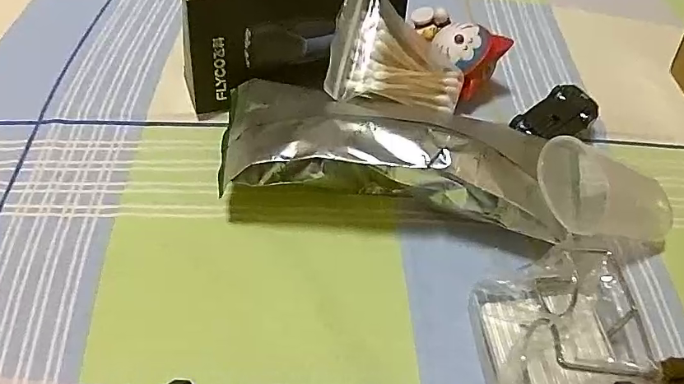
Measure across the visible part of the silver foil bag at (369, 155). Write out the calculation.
Real size ~ 15.7 cm
Opposite edges: (226, 133), (537, 181)
Size in the image = sqrt((537 - 226)**2 + (181 - 133)**2) = 315 px
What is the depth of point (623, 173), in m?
0.309
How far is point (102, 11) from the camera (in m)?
0.406
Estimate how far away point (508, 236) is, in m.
0.318
